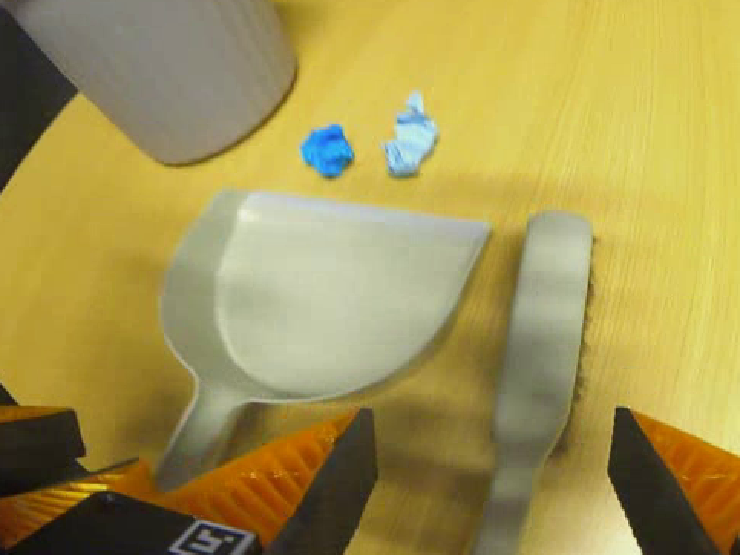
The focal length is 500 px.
Distance from the spot at pixel (737, 476) to the spot at pixel (181, 203) in cm?
Answer:
Approx. 46.4 cm
what is distance between the spot at pixel (149, 287) and the spot at pixel (472, 361)
I need it in cm.
Answer:
Approx. 28.5 cm
Estimate the distance from the camera to the spot at pixel (158, 351). I need it in cm.
Answer:
Approx. 37.0 cm
